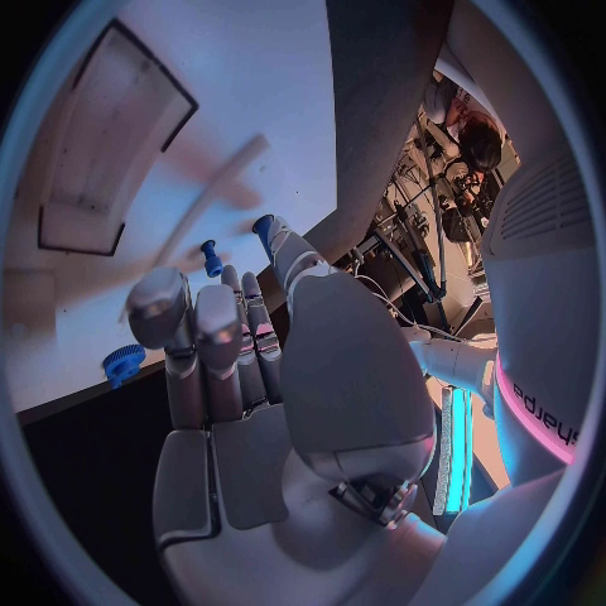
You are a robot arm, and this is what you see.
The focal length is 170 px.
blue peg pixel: column 211, row 256
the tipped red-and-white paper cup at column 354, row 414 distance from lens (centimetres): no tipped red-and-white paper cup in view
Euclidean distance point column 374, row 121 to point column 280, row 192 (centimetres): 10.8
